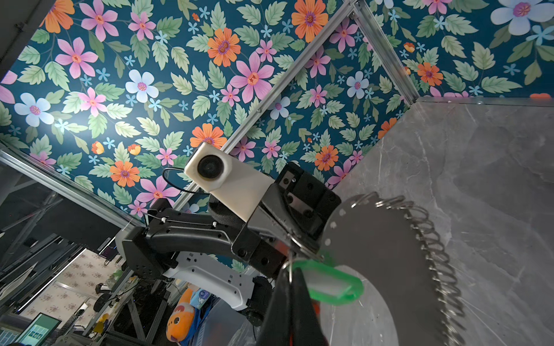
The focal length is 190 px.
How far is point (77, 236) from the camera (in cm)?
72.9
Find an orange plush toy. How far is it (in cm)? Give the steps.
Location: (179, 322)
Opposite edges: (173, 311), (193, 319)
Span in pixels = √((193 - 173)² + (319 - 311)²) = 22 px
True span ≈ 9.4 cm
Depth = focal length × true span / span in pixels = 190 × 9.4 / 22 = 81.2 cm
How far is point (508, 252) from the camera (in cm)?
30.4
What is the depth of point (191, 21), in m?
0.569
